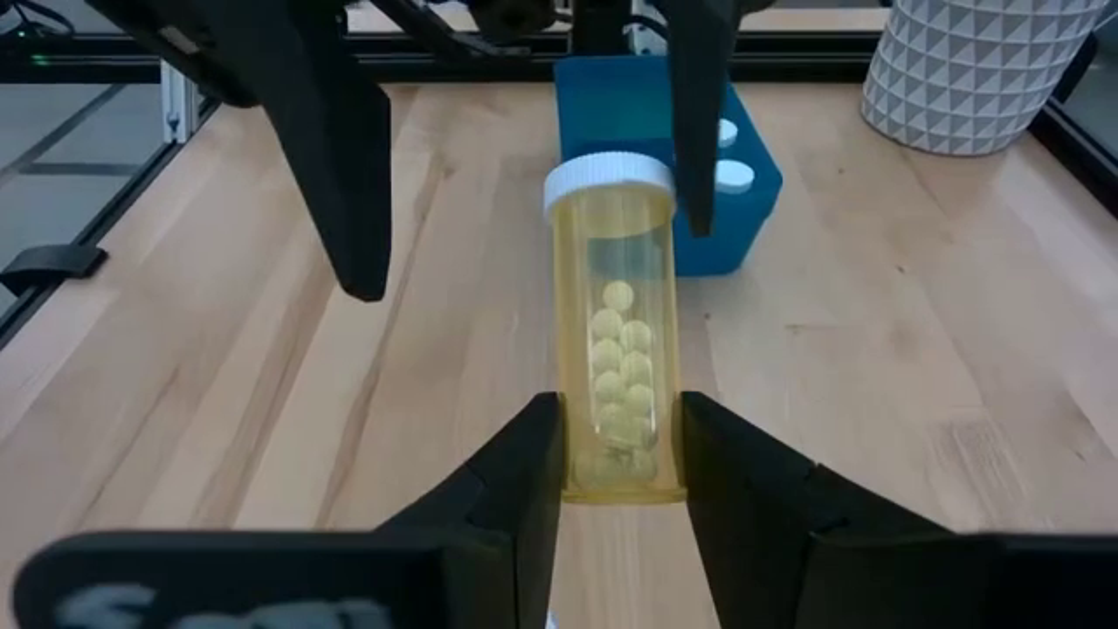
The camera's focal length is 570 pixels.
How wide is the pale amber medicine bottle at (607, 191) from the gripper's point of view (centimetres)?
2.2
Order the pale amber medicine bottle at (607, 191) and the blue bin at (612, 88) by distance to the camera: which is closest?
pale amber medicine bottle
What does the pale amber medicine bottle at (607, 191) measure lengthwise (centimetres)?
6.2
